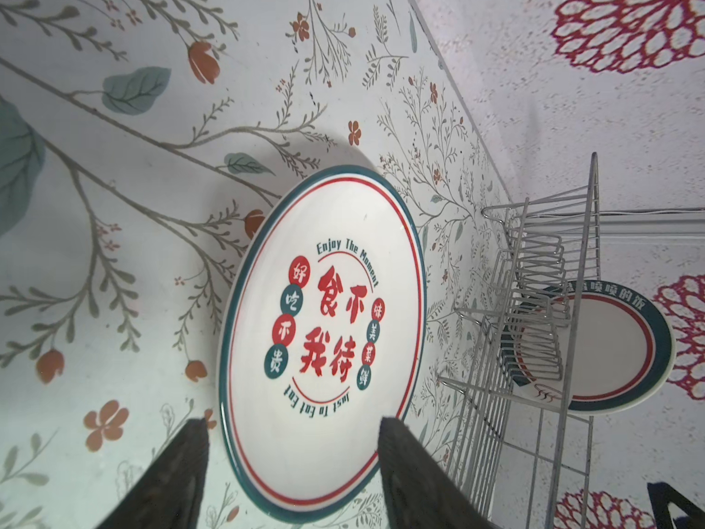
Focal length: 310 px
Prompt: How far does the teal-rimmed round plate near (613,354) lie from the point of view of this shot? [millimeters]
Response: Somewhere near 505mm.

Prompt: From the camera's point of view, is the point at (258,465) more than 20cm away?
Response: No.

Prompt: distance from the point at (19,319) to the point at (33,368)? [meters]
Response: ~0.017m

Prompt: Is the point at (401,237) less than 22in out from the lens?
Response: Yes.

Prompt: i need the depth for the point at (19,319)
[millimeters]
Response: Its depth is about 82mm.

